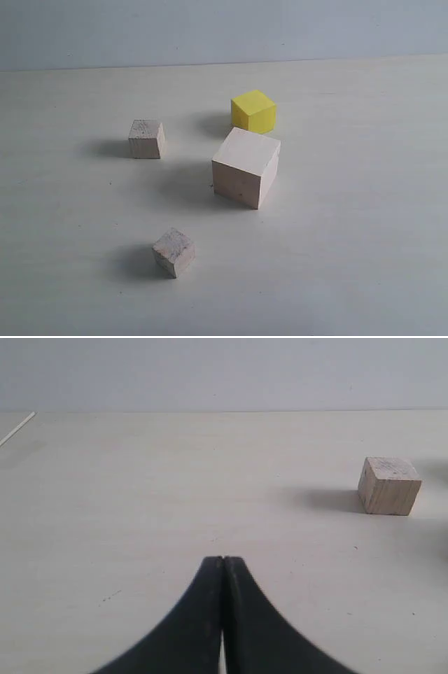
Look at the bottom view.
Give an estimate of the distance between the small wooden cube seen at [388, 485] and the point at [142, 528]. [meters] Round it. Answer in a sentence.
Answer: It comes to 0.28 m.
Depth to the small wooden cube seen at [388, 485], please. [meters] Round it. Answer in a sentence.
Answer: I'd say 0.39 m.
I want to know how far the point at [357, 418] is from the camera. [meters] Round it. Answer in a sentence.
Answer: Its depth is about 0.64 m.
I need to know: is the point at [142, 528] nearer the camera than the point at [82, 620] is? Return a boolean.
Answer: false
Which sits in front relative to the camera, the point at [245, 504] or the point at [321, 411]? Tell me briefly.
Answer: The point at [245, 504], it seems.
Which object, the point at [73, 400] or the point at [21, 496], has more distance to the camera? Tell me briefly.
Answer: the point at [73, 400]
